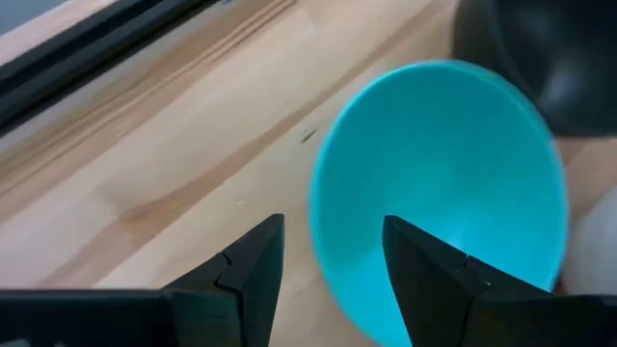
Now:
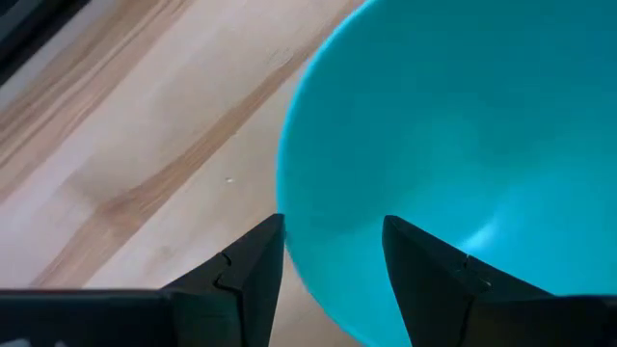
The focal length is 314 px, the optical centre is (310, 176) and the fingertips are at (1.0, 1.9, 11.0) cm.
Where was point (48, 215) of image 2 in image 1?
[73, 217]
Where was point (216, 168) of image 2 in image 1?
[229, 190]
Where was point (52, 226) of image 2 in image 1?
[77, 227]
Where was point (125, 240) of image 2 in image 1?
[141, 246]
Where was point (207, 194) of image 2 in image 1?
[219, 211]
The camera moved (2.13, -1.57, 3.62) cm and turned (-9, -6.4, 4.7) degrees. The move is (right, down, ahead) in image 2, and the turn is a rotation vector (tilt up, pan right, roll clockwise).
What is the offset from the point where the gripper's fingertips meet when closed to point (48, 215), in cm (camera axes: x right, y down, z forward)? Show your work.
Match in image 1: (73, 217)
Lens distortion: small
With the camera's turn undone = (73, 217) rotated by (9, 6.4, -4.7) degrees = (128, 183)
Parallax in x = 128 - 48 = 80 px
Pixels from centre = 128 - 310 = -182 px
Depth = (focal length × move right - pixels from centre × move ahead) / parallax = (314 × 2.13 - (-182) × 3.62) / 80 = (668.82 - (-658.84)) / 80 = 1327.66 / 80 = 16.6 cm
Right of the camera ≈ -14.1 cm
Down from the camera ≈ 2.1 cm
Offset = (right, down, depth) - fingertips = (-14.1, 2.1, 16.6) - (1.0, 1.9, 11.0) = (-15.1, 0.2, 5.6) cm
Between the fingers? no
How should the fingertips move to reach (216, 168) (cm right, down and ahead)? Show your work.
Match in image 1: (229, 190)
Lens distortion: small
With the camera's turn undone = (229, 190) rotated by (9, 6.4, -4.7) degrees = (265, 146)
Parallax in x = 265 - 216 = 49 px
Pixels from centre = 265 - 310 = -45 px
Depth = (focal length × move right - pixels from centre × move ahead) / parallax = (314 × 2.13 - (-45) × 3.62) / 49 = (668.82 - (-162.9)) / 49 = 831.72 / 49 = 17.0 cm
Right of the camera = (x - centre x) × depth / focal length = (216 - 310) × 17.0 / 314 = -5.1 cm
Down from the camera = (y - centre y) × depth / focal length = (168 - 176) × 17.0 / 314 = -0.4 cm
Offset = (right, down, depth) - fingertips = (-5.1, -0.4, 17.0) - (1.0, 1.9, 11.0) = (-6.1, -2.3, 6.0) cm
Between the fingers? no
